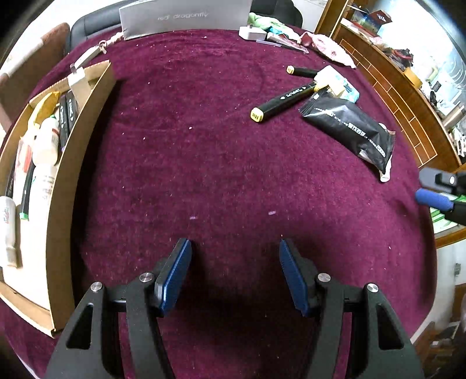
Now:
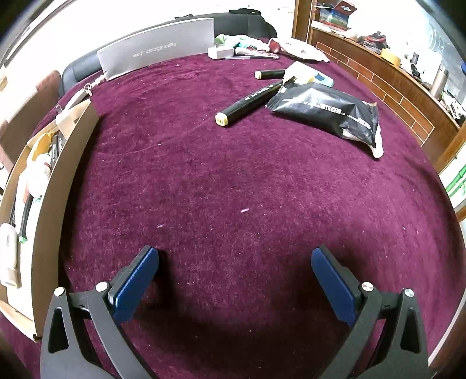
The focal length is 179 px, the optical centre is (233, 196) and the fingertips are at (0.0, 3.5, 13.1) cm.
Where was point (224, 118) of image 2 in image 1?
[261, 114]
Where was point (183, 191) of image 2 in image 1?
[217, 185]
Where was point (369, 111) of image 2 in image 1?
[387, 139]
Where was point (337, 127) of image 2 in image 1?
[357, 146]
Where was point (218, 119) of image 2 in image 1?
[253, 114]
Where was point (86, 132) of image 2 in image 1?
[103, 97]
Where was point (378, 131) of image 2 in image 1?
[390, 159]
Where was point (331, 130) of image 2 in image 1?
[350, 147]
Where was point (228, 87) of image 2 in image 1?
[259, 76]
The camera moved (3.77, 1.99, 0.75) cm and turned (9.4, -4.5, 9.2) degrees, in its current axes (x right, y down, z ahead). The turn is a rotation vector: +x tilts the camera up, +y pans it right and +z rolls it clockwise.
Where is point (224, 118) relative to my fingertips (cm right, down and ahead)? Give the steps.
Same point in image 1: (261, 114)
Lens distortion: small
Without the rotation = (261, 114) rotated by (-9.4, 4.5, -9.2) degrees = (263, 142)
Disparity in x = 263 - 224 = 39 px
Pixels from centre = 263 - 233 = 30 px
Depth = (focal length · move right - pixels from centre · move ahead) / disparity = (179 · 3.77 - 30 · 0.75) / 39 = (674.83 - 22.5) / 39 = 652.33 / 39 = 16.7 cm
Right of the camera ≈ -0.9 cm
Down from the camera ≈ -7.9 cm
Offset = (right, down, depth) - fingertips = (-0.9, -7.9, 16.7) - (0.0, 3.5, 13.1) = (-0.9, -11.4, 3.6) cm
Is that point where the fingertips would close? no
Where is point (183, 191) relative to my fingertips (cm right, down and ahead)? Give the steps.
Same point in image 1: (217, 185)
Lens distortion: small
Without the rotation = (217, 185) rotated by (-9.4, 4.5, -9.2) degrees = (232, 216)
Disparity in x = 232 - 183 = 49 px
Pixels from centre = 232 - 233 = -1 px
Depth = (focal length · move right - pixels from centre · move ahead) / disparity = (179 · 3.77 - (-1) · 0.75) / 49 = (674.83 - (-0.75)) / 49 = 675.58 / 49 = 13.8 cm
Right of the camera ≈ -4.0 cm
Down from the camera ≈ -0.5 cm
Offset = (right, down, depth) - fingertips = (-4.0, -0.5, 13.8) - (0.0, 3.5, 13.1) = (-4.0, -4.0, 0.7) cm
Is that point where the fingertips would close? no
